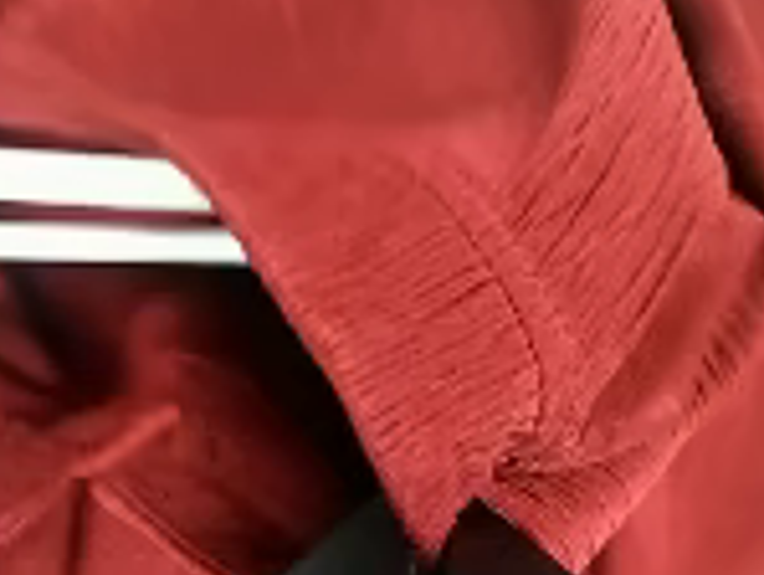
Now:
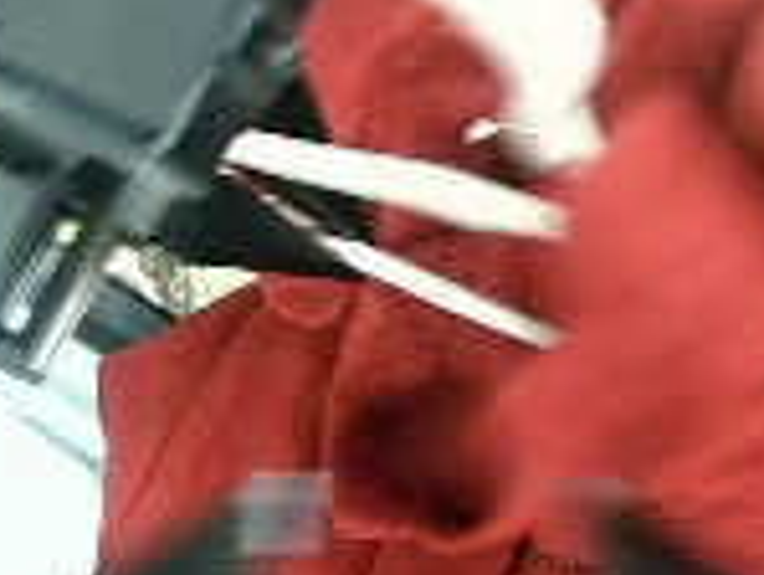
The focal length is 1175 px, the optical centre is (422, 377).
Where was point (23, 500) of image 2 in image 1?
out of view
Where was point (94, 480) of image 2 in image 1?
out of view
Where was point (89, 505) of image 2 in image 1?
out of view
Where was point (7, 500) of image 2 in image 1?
out of view
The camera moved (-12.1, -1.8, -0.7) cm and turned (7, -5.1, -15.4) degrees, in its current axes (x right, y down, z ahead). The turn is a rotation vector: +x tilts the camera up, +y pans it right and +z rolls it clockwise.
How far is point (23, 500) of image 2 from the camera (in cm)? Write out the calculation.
Match in image 1: out of view, so can't triangulate
Depth ≈ 47.7 cm
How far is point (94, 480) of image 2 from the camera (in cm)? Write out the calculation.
Match in image 1: out of view, so can't triangulate
Depth ≈ 47.0 cm
